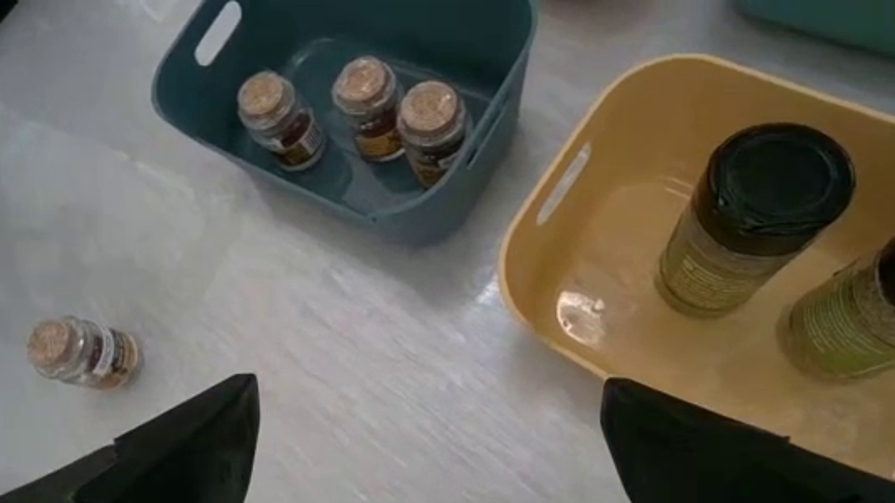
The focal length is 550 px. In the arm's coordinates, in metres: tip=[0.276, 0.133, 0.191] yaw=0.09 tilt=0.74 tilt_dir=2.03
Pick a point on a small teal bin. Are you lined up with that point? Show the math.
Small teal bin: at (455, 41)
Where the gripper would land if lowered straight down: (513, 450)
Gap right in the image ~ -0.015 m
Gap up in the image ~ 0.237 m
Image right, in the arm's axes = (cos(yaw), sin(yaw)) = (cos(0.09), sin(0.09)) = (0.996, 0.090)
Image up, in the arm's axes = (-sin(yaw), cos(yaw)) = (-0.090, 0.996)
Move = gap right * image right + gap up * image up = -0.015 * (0.996, 0.090) + 0.237 * (-0.090, 0.996) = (-0.036, 0.235) m
New position = tip + move = (0.276, 0.133) + (-0.036, 0.235) = (0.240, 0.368) m
Distance to move = sqrt((-0.036)**2 + 0.235**2) = 0.238 m
Lined up (within 0.02 m)? 0.238 >= 0.02, so no
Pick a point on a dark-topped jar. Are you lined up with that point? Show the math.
Dark-topped jar: at (775, 186)
Where the gripper would land if lowered straight down: (513, 450)
Gap right in the image ~ 0.103 m
Gap up in the image ~ 0.080 m
Image right, in the arm's axes = (cos(yaw), sin(yaw)) = (cos(0.09), sin(0.09)) = (0.996, 0.090)
Image up, in the arm's axes = (-sin(yaw), cos(yaw)) = (-0.090, 0.996)
Move = gap right * image right + gap up * image up = 0.103 * (0.996, 0.090) + 0.080 * (-0.090, 0.996) = (0.095, 0.089) m
New position = tip + move = (0.276, 0.133) + (0.095, 0.089) = (0.371, 0.222) m
Distance to move = sqrt(0.095**2 + 0.089**2) = 0.130 m
Lined up (within 0.02 m)? 0.130 >= 0.02, so no
